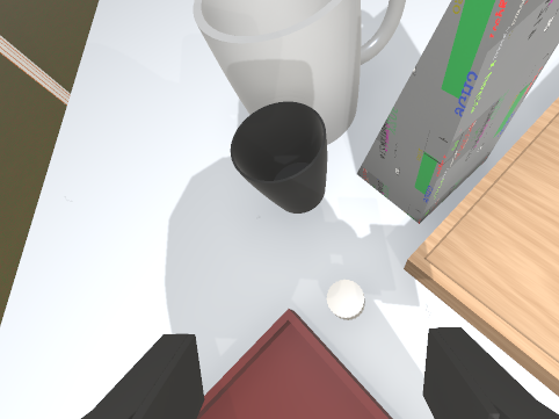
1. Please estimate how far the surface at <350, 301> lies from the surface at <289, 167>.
Approximately 9.2 cm
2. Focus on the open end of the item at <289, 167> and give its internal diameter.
Approximately 4.5 cm
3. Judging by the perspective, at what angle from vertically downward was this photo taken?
Approximately 31 deg
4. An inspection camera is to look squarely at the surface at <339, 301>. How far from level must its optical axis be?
Approximately 90 deg
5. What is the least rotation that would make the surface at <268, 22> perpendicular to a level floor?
Approximately 3 deg
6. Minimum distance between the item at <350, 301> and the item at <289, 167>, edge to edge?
Approximately 4.6 cm
